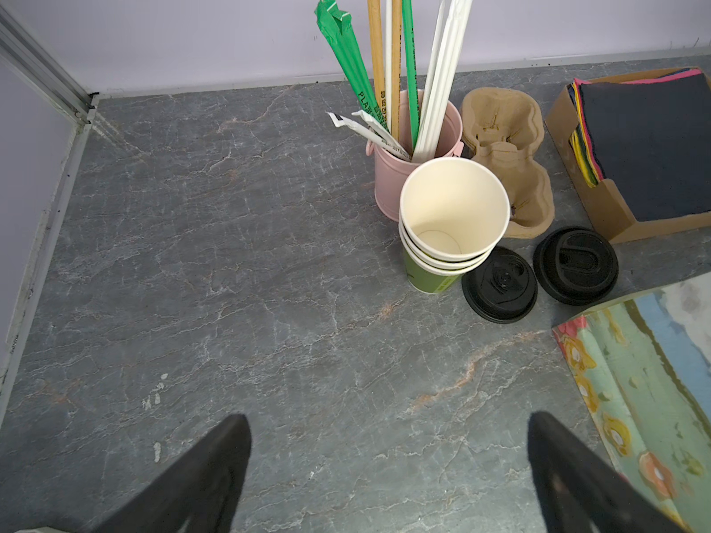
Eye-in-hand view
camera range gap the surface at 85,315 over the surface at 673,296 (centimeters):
20.0
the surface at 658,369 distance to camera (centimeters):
21.0
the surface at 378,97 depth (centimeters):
30.4
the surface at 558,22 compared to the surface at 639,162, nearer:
surface at 639,162
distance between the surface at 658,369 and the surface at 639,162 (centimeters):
27.1
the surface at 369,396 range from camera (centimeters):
32.8
